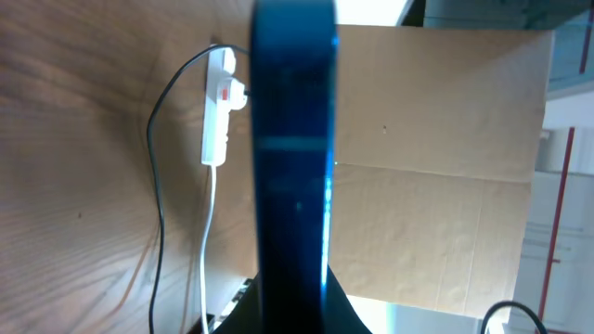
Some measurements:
(1) what depth is the spot at pixel <219, 226> at
(in centimeters) Tell me briefly.
Solution: It's 65.0 cm away.
(2) distance from camera to the spot at pixel <242, 171> in centimeters? Tell me briefly.
Solution: The camera is 77.7 cm from the spot at pixel <242, 171>.
(3) Could you figure out which of the spot at pixel <151, 140> and the spot at pixel <405, 287> is farther away? Tell me briefly.
Solution: The spot at pixel <405, 287> is deeper.
(4) Distance from the spot at pixel <219, 226> to the spot at pixel <242, 171> in centimeters? Tell me briefly.
Solution: I get 17.6 cm.
(5) Which lies at a shorter distance from the camera: the spot at pixel <77, 92> or the spot at pixel <223, 44>? Tell me briefly.
Solution: The spot at pixel <77, 92> sits closer.
(6) I'd like the distance from the camera to the spot at pixel <74, 292>. (in centimeters) Tell me briefly.
Solution: 28.4 cm.
